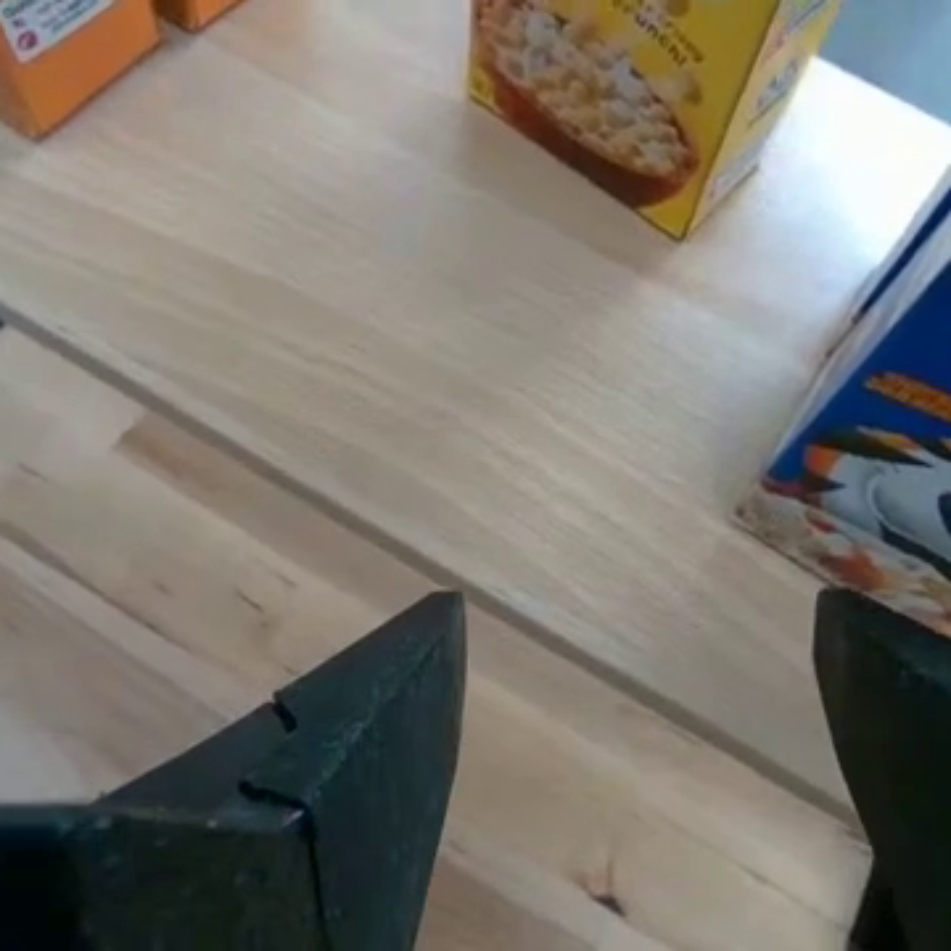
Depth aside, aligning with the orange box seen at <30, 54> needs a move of 12.7 cm left and 7.7 cm up.
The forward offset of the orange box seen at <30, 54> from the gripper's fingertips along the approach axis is 10.7 cm.
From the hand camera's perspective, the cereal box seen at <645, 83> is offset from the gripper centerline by 7.1 cm up.
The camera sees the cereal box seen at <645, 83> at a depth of 18.7 cm.
